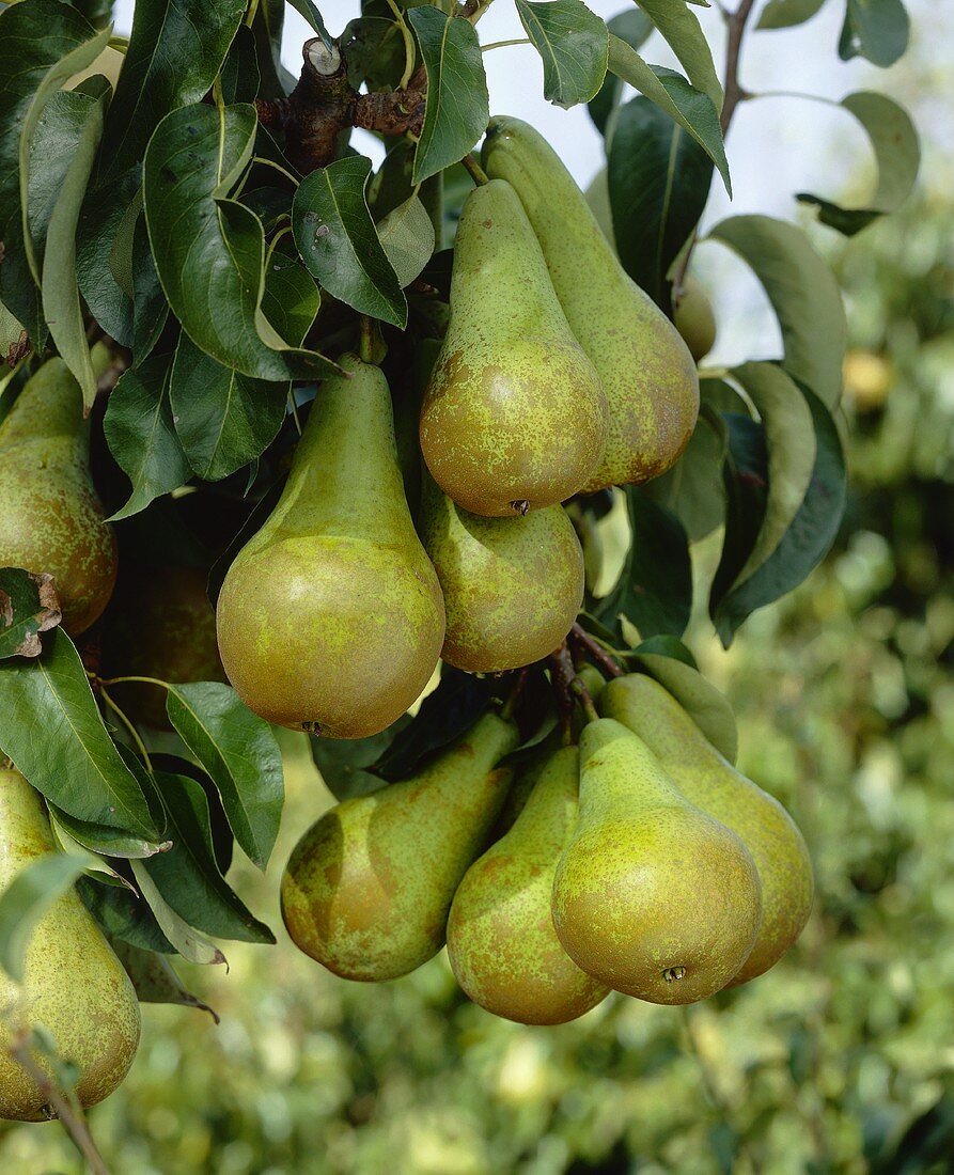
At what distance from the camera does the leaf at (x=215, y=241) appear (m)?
0.518 m
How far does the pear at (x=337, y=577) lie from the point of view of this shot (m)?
0.529 m
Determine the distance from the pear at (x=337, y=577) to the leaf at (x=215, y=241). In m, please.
0.102 m
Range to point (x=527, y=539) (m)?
0.575 m
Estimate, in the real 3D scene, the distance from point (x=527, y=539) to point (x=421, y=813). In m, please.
0.118 m
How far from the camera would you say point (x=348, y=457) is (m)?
0.567 m
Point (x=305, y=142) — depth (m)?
0.603 m
